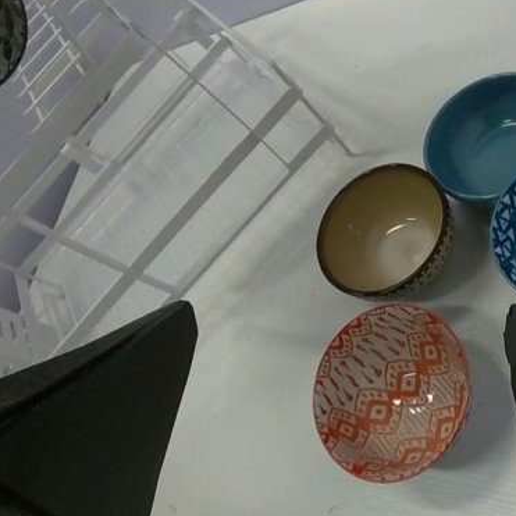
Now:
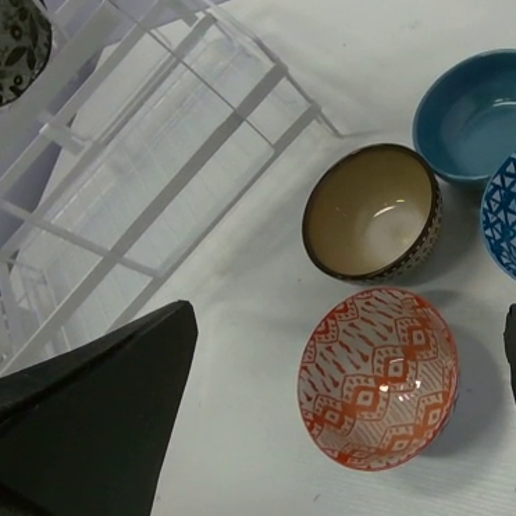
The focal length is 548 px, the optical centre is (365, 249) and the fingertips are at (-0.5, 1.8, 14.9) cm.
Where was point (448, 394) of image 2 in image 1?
[459, 407]
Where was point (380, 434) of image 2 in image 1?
[393, 447]
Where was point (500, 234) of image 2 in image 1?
[509, 251]
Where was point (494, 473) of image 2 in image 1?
[505, 486]
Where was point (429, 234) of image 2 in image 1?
[440, 251]
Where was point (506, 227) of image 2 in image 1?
out of view
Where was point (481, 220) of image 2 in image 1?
[491, 238]
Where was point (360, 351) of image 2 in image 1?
[374, 365]
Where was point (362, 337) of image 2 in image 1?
[375, 352]
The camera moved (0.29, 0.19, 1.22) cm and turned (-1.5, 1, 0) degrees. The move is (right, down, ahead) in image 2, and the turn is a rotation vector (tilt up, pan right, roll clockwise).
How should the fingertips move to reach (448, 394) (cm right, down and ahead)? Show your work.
In image 1: (459, 407)
Lens distortion: small
Without the rotation = (459, 407) rotated by (1.5, -1, 0) degrees = (449, 391)
Shift in y = 391 - 394 = -3 px, too small to triangulate
Estimated depth ≈ 36.1 cm
Right of the camera = (x - centre x) · depth / focal length = (448 - 365) · 36.1 / 548 = 5.5 cm
Down from the camera = (y - centre y) · depth / focal length = (394 - 249) · 36.1 / 548 = 9.6 cm
Offset = (right, down, depth) - fingertips = (5.5, 9.6, 36.1) - (-0.5, 1.8, 14.9) = (6.0, 7.8, 21.2) cm
Between the fingers? no
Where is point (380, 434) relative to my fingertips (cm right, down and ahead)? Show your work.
In image 1: (393, 447)
Lens distortion: small
Without the rotation = (393, 447) rotated by (1.5, -1, 0) degrees = (383, 431)
Shift in x = 383 - 380 = 3 px, too small to triangulate
Estimated depth ≈ 37.7 cm
Right of the camera = (x - centre x) · depth / focal length = (380 - 365) · 37.7 / 548 = 1.0 cm
Down from the camera = (y - centre y) · depth / focal length = (434 - 249) · 37.7 / 548 = 12.7 cm
Offset = (right, down, depth) - fingertips = (1.0, 12.7, 37.7) - (-0.5, 1.8, 14.9) = (1.5, 10.9, 22.8) cm
Between the fingers? no
